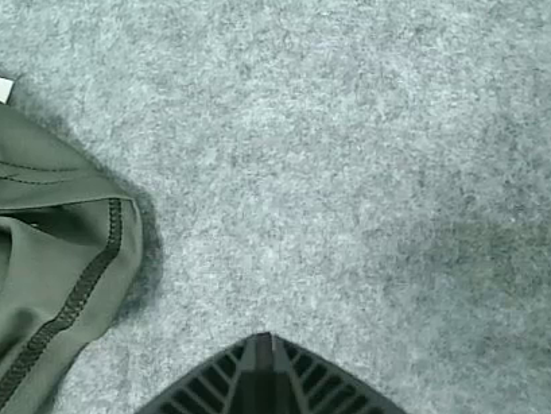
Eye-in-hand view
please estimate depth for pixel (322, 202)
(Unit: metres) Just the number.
0.233
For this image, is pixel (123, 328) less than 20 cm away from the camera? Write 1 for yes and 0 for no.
0
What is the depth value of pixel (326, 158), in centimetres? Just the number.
23.7
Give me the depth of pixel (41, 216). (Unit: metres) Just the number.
0.246
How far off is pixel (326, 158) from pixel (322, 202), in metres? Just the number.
0.018
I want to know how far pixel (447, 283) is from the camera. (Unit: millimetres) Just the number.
215
